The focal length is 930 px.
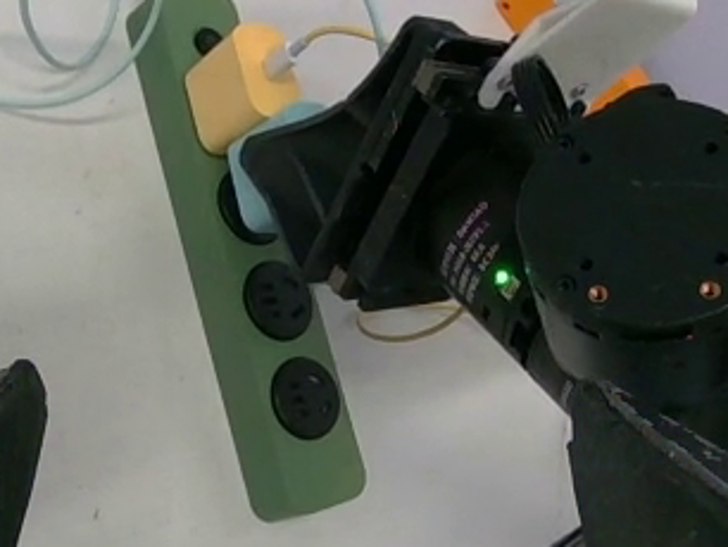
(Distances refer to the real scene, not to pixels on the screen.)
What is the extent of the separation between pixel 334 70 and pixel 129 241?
179 mm

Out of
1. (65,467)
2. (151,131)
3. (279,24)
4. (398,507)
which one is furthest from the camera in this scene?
(279,24)

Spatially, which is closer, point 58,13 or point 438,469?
point 58,13

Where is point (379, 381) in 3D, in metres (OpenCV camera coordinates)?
(0.008, 0.056, 0.479)

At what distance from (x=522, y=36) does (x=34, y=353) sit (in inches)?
8.67

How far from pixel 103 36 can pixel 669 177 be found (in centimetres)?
30.7

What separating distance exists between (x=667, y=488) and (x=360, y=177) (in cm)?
21.2

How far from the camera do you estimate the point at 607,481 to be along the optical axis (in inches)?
5.04

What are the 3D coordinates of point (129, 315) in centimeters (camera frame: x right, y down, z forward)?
(-10.0, 1.8, 39.6)

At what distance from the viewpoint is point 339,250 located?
32.4cm

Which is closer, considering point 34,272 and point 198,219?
point 34,272

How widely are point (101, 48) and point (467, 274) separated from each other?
228 mm

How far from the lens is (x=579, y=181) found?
0.672 ft

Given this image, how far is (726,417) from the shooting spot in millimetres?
239

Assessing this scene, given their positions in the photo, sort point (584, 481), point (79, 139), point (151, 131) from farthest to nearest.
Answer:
point (151, 131)
point (79, 139)
point (584, 481)

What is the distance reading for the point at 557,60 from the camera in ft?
0.940

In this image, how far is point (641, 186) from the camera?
0.200 metres

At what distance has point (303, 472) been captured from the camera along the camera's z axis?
0.398 metres

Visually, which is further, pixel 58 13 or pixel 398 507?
pixel 398 507

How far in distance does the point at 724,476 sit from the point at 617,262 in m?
0.097

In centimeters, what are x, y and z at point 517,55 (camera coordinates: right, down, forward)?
(4.6, -6.6, 28.5)

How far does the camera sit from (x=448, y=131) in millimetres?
282

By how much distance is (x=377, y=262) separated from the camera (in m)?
0.308
